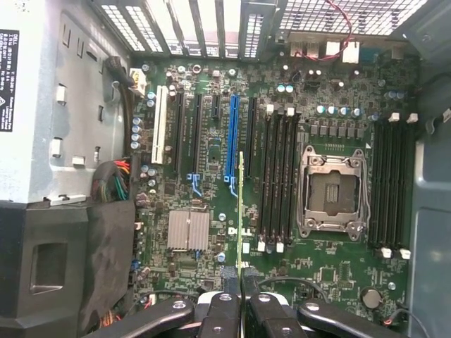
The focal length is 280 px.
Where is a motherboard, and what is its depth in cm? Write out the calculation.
Position in the image: (321, 132)
Endpoints: (141, 172), (411, 187)
Size in the image = √((411 − 141)² + (187 − 172)²) = 270 px
Physical size ≈ 30.5 cm
Depth = focal length × physical size ÷ size in the image = 280 × 30.5 ÷ 270 = 31.6 cm
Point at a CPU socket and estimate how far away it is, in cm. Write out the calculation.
Position in the image: (329, 203)
Endpoints: (330, 231), (334, 156)
Size in the image = √((334 − 330)² + (231 − 156)²) = 75 px
Physical size ≈ 8.4 cm
Depth = focal length × physical size ÷ size in the image = 280 × 8.4 ÷ 75 = 31.4 cm
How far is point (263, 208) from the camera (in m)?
0.311
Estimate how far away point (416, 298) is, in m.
0.297
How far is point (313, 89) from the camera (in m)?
0.315
